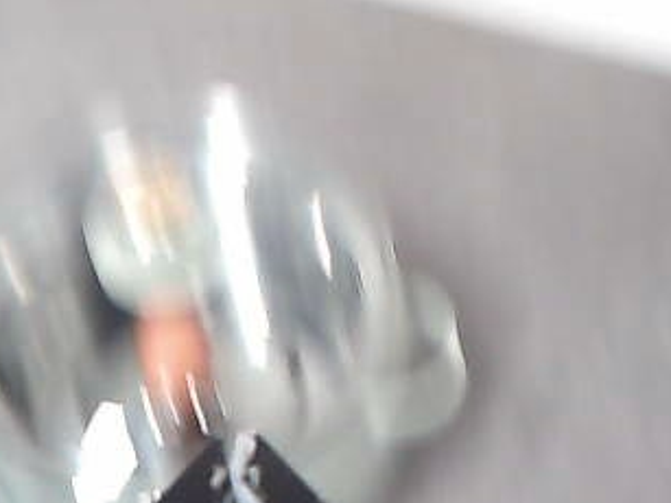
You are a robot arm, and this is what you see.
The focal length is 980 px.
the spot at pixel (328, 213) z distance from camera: 53.0 centimetres
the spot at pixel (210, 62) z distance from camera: 85.1 centimetres
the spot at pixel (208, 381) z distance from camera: 55.9 centimetres
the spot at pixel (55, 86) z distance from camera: 83.4 centimetres
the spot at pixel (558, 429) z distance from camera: 60.7 centimetres
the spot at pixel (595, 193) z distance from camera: 74.1 centimetres
